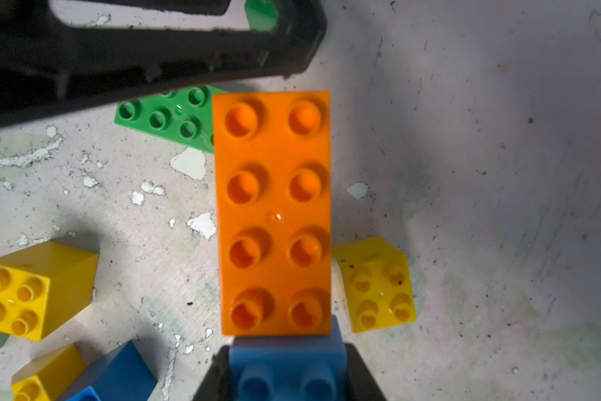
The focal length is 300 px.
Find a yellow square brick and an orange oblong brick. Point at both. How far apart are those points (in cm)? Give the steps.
Yellow square brick: at (370, 261), depth ≈ 14.4 cm
Orange oblong brick: at (271, 129), depth ≈ 8.0 cm
Gap across the image ≈ 6.6 cm
Depth gap = 14.4 - 8.0 = 6.4 cm
Straight-line distance = sqrt(gap across the image^2 + depth gap^2) = sqrt(6.6^2 + 6.4^2) = 9.2 cm
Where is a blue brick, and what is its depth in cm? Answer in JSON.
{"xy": [289, 371], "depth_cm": 7.8}
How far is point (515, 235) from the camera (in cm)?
18.1
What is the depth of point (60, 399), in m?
0.159
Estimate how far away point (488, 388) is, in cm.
18.9
